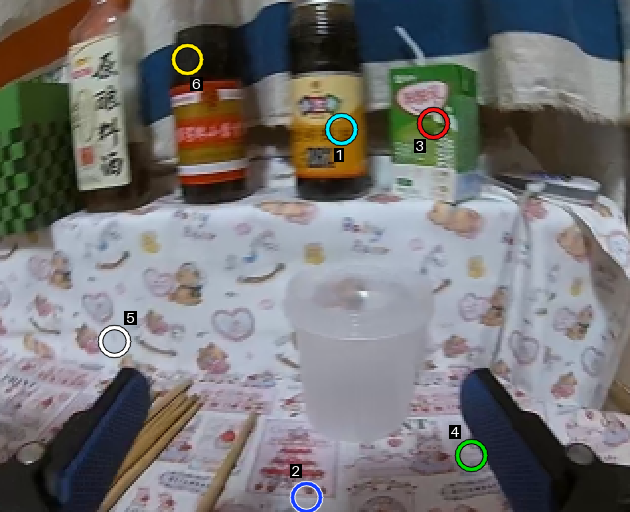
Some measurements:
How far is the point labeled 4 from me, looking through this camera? 8.7 inches
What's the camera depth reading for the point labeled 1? 11.2 inches
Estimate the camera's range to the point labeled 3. 11.1 inches
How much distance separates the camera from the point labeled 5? 13.0 inches
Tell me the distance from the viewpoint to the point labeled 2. 7.8 inches
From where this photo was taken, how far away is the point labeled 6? 11.3 inches
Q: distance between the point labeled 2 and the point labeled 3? 10.9 inches
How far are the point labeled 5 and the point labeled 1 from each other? 11.0 inches
